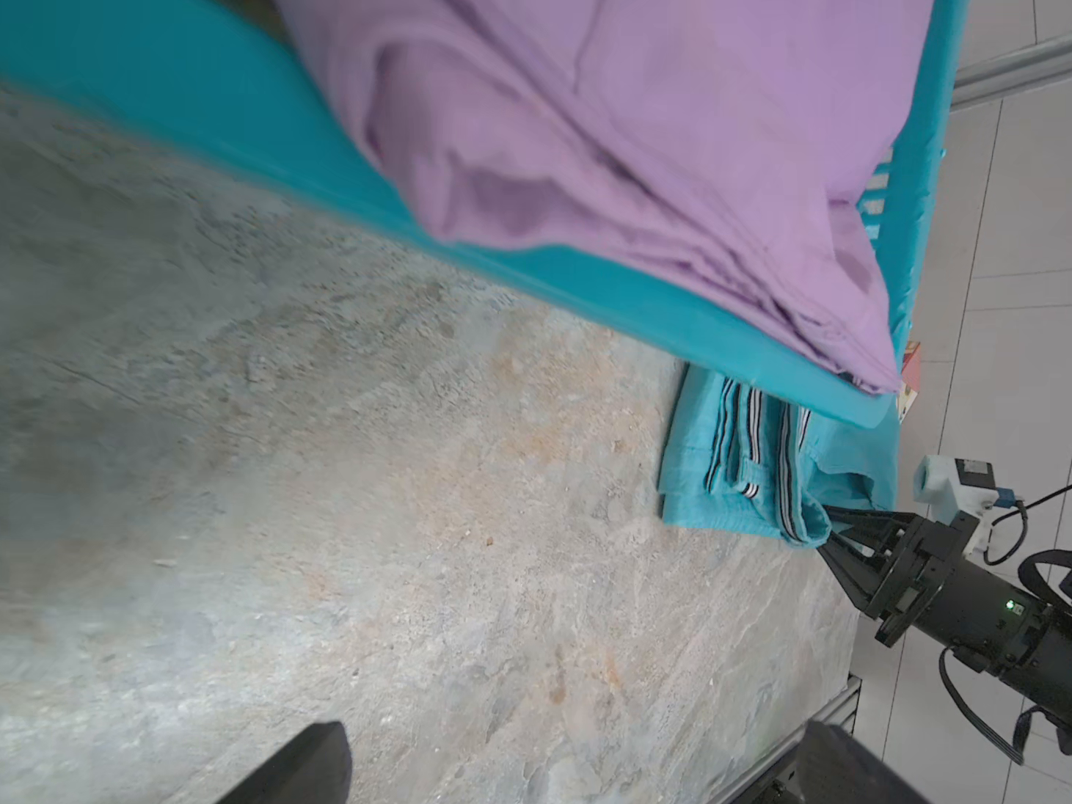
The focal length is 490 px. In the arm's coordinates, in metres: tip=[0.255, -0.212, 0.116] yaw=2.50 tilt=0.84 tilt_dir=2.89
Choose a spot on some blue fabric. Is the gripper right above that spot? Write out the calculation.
Blue fabric: pixel (760, 460)
Going straight down, the gripper lands at: (363, 561)
Gap right in the picture ~ 0.266 m
Gap up in the picture ~ -0.005 m (measured in the arm's xy plane; from this camera angle, the point appears above the landing spot)
Picture right, in the arm's axes = (cos(yaw), sin(yaw)) = (cos(2.50), sin(2.50)) = (-0.801, 0.598)
Picture up, in the arm's axes = (-sin(yaw), cos(yaw)) = (-0.598, -0.801)
Move = gap right * picture right + gap up * picture up = 0.266 * (-0.801, 0.598) + (-0.005) * (-0.598, -0.801) = (-0.210, 0.163) m
Goal = tip + move = (0.255, -0.212) + (-0.210, 0.163) = (0.045, -0.049) m
Length of the move = sqrt((-0.210)**2 + 0.163**2) = 0.266 m
Lined up (within 0.02 m)? 0.266 >= 0.02, so no
